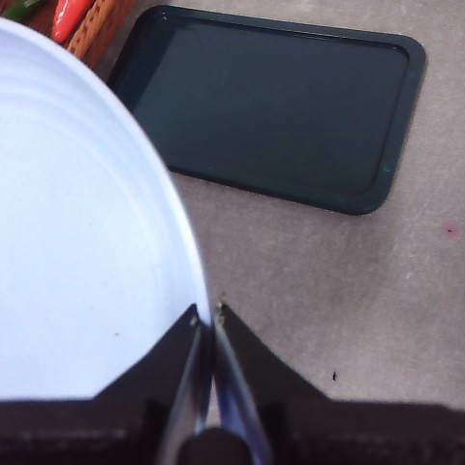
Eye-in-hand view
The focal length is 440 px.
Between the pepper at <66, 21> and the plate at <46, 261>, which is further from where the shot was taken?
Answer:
pepper
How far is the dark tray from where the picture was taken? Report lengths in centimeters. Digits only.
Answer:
37.3
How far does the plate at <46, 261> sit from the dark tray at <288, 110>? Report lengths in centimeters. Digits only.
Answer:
26.7
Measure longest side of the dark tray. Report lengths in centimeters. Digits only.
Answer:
26.8
